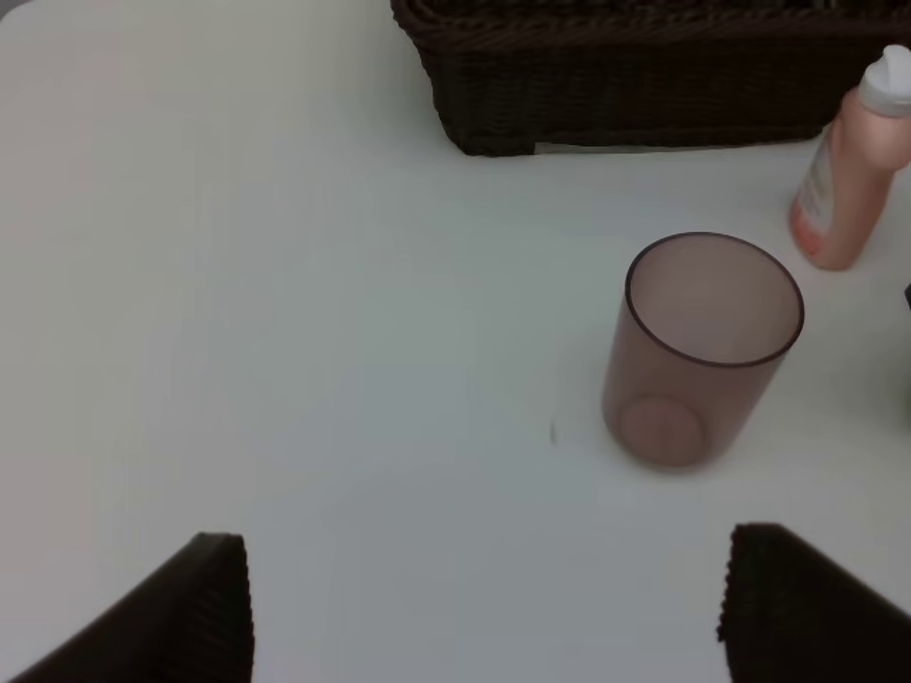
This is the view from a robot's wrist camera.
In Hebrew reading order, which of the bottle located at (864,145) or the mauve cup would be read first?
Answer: the bottle
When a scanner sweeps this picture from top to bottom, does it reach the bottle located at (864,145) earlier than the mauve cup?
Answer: yes
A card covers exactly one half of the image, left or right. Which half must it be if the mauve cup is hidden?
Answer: right
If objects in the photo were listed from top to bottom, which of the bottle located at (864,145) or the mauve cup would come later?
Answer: the mauve cup
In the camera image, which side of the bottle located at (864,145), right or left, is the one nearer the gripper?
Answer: left
